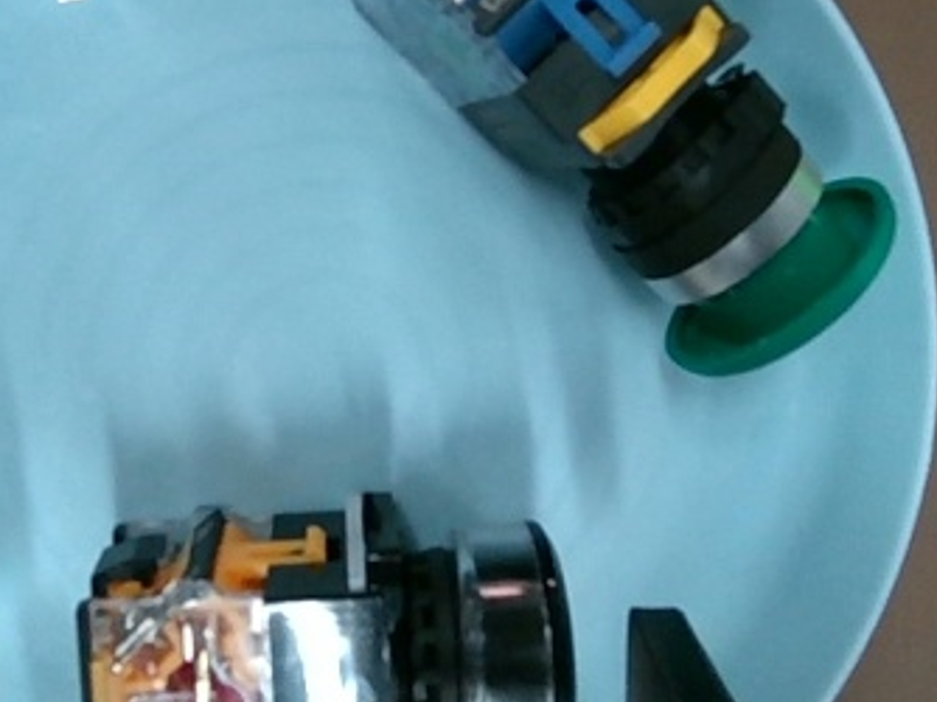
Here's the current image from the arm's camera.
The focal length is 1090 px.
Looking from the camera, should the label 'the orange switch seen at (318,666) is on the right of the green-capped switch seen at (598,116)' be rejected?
Yes.
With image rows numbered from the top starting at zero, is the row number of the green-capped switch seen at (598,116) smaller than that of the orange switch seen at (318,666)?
Yes.
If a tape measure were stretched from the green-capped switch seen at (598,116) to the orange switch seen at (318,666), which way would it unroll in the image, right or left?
Left.
